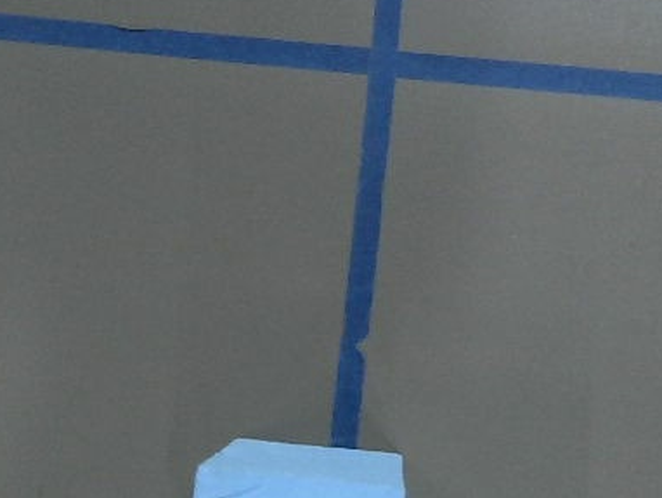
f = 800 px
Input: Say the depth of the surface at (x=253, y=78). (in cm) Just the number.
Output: 28.9
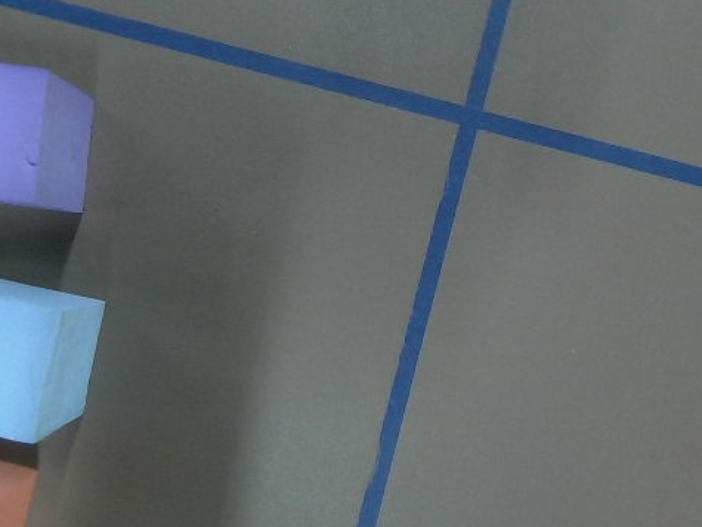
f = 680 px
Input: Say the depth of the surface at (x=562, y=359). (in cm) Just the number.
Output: 38.3
